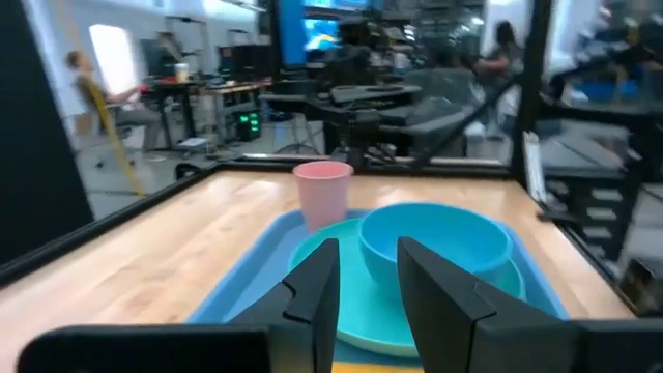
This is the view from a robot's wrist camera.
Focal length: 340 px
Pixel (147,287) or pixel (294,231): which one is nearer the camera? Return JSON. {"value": "pixel (147,287)"}
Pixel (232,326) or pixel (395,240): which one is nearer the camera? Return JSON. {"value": "pixel (232,326)"}
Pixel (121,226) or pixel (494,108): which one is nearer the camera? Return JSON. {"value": "pixel (121,226)"}
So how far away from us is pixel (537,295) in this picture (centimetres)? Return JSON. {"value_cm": 34.9}
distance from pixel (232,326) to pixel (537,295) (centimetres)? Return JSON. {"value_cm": 39.6}
